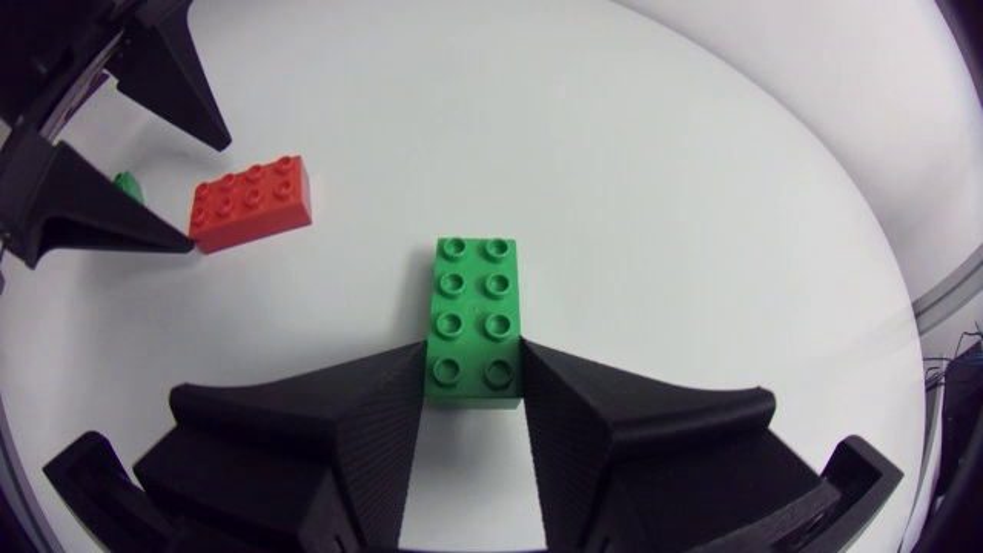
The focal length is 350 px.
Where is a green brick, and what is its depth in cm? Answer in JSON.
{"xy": [472, 378], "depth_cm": 11.2}
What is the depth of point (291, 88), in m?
0.207
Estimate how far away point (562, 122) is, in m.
0.217
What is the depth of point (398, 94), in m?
0.211
